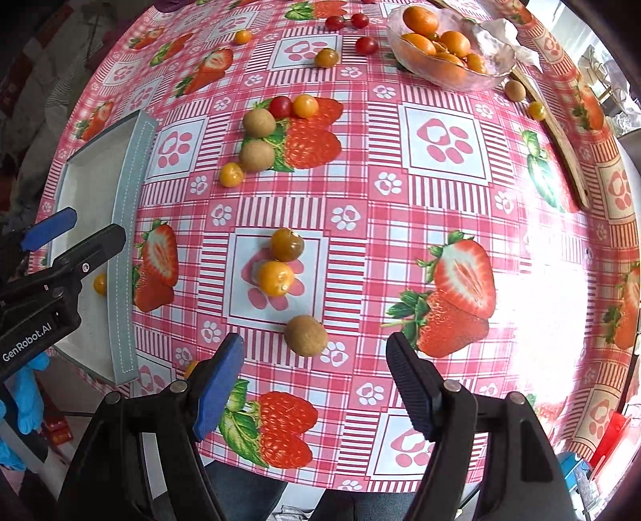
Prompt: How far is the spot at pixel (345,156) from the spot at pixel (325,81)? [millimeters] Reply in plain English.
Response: The estimated distance from the spot at pixel (325,81) to the spot at pixel (345,156) is 91 mm.

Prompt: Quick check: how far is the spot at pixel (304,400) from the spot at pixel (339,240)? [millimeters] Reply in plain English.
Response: The distance separating the spot at pixel (304,400) and the spot at pixel (339,240) is roughly 120 mm.

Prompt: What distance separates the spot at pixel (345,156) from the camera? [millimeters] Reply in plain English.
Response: From the look of it, the spot at pixel (345,156) is 170 mm from the camera.

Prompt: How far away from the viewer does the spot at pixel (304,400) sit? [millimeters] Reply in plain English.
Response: Seen from the camera, the spot at pixel (304,400) lies at a depth of 166 mm.

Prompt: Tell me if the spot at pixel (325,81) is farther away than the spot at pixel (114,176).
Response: No

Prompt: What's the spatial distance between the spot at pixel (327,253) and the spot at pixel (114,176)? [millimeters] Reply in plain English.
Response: A straight line from the spot at pixel (327,253) to the spot at pixel (114,176) would be 281 mm long.

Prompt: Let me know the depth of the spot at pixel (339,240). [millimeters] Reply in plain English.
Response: The range from the camera to the spot at pixel (339,240) is 168 mm.

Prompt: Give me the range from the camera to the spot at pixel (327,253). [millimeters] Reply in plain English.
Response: Seen from the camera, the spot at pixel (327,253) lies at a depth of 169 mm.

